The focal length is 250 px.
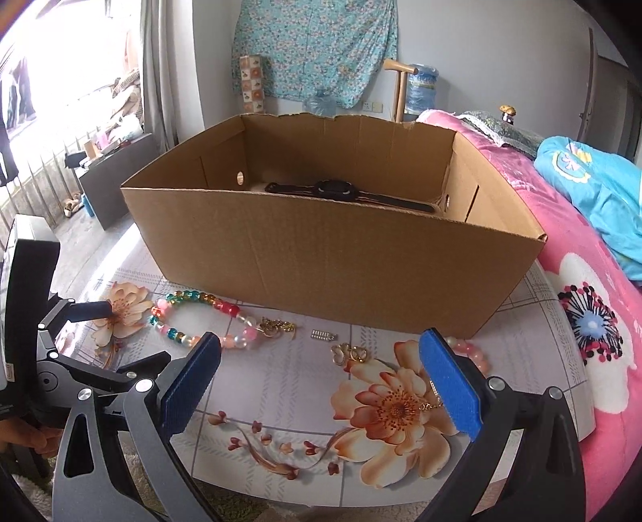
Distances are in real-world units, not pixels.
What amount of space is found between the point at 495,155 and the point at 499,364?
0.518 metres

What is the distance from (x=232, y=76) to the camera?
154.5 cm

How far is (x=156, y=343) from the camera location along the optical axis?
18.9 cm

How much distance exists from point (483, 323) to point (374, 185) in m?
0.244

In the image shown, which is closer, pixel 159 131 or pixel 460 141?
pixel 460 141

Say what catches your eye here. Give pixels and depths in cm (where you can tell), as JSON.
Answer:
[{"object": "black wristwatch", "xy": [341, 193], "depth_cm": 32.6}, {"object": "flower-print table", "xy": [281, 386], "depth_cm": 16.8}, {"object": "pink bead bracelet", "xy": [472, 353]}, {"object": "cardboard box", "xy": [321, 257], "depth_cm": 15.5}]

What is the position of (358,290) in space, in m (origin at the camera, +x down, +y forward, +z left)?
(0.017, 0.170, -0.026)

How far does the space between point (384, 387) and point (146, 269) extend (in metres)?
0.294

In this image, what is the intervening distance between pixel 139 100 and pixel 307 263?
2040 mm

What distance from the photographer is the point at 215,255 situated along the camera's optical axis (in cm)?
17.9

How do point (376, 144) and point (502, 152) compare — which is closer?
point (376, 144)

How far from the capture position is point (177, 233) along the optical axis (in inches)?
6.71

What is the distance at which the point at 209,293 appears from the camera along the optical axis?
0.735 ft

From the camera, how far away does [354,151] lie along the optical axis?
0.318 metres

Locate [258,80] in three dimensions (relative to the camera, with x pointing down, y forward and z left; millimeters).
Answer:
(-1470, 1516, 487)

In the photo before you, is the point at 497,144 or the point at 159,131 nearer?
the point at 497,144

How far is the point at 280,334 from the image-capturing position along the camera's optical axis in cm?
19.7

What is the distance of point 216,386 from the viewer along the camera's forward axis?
0.166 meters
